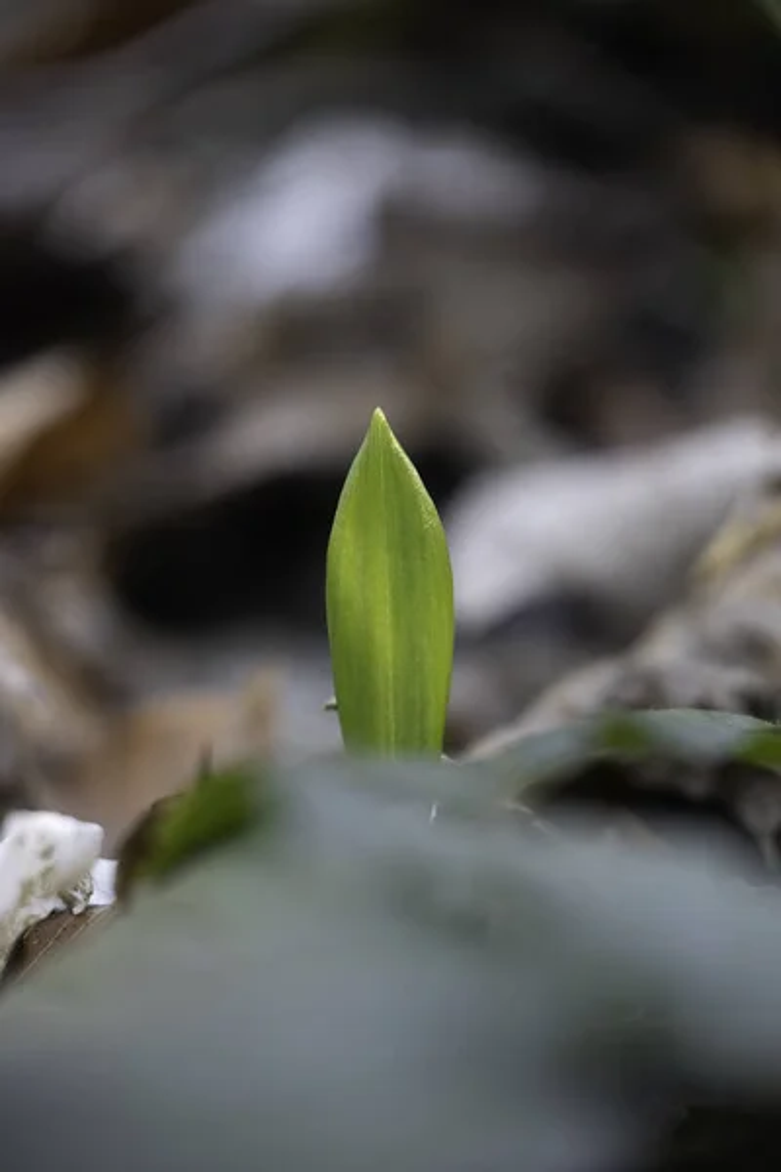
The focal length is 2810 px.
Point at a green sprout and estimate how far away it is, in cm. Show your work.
Pixel: (389, 606)
Edges: (377, 411), (397, 754)
Size in pixels = √((397 − 377)² + (754 − 411)²) = 344 px
Real size ≈ 4.3 cm
Distance = focal length × real size ÷ size in pixels = 2810 × 4.3 ÷ 344 = 35.1 cm
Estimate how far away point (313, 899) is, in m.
0.281
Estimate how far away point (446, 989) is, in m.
0.269
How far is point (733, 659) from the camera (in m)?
0.466
